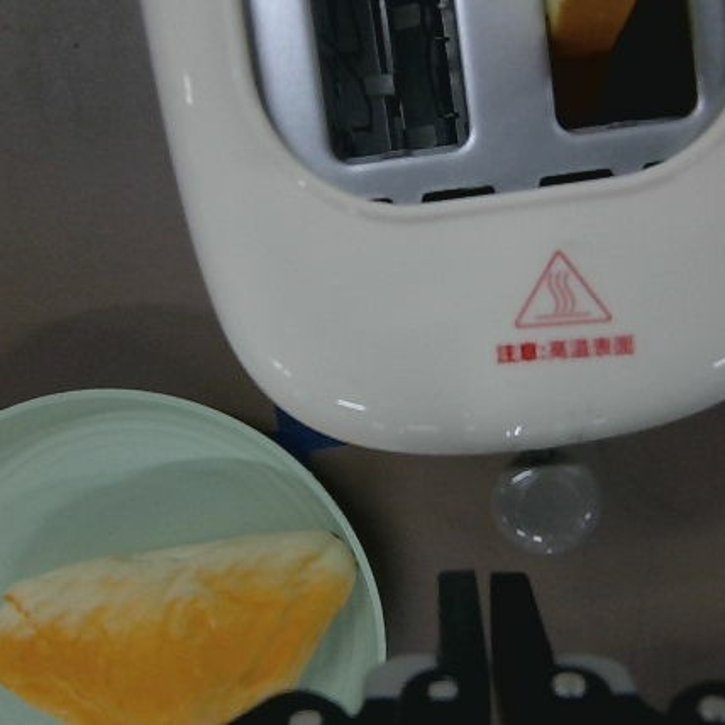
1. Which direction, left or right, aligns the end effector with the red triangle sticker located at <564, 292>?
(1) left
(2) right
2
